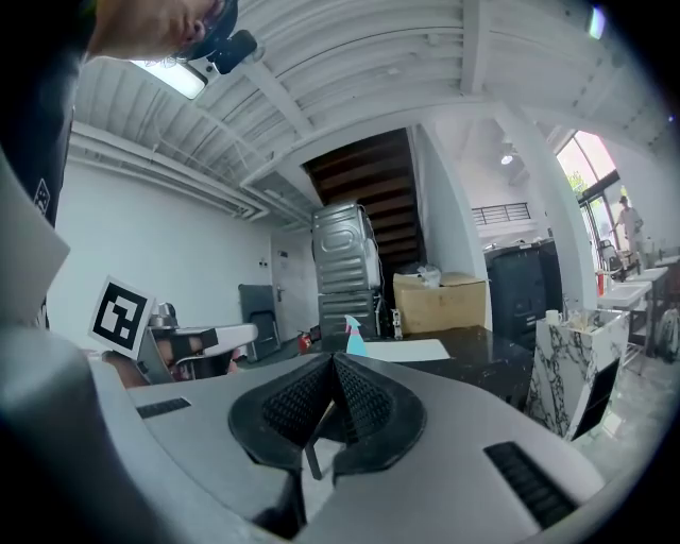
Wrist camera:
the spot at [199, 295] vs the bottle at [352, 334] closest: The bottle at [352, 334].
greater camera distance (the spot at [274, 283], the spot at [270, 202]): The spot at [274, 283].
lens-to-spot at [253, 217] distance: 2.3 m.
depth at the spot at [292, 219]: 3.0 m.
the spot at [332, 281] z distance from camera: 1.4 m.
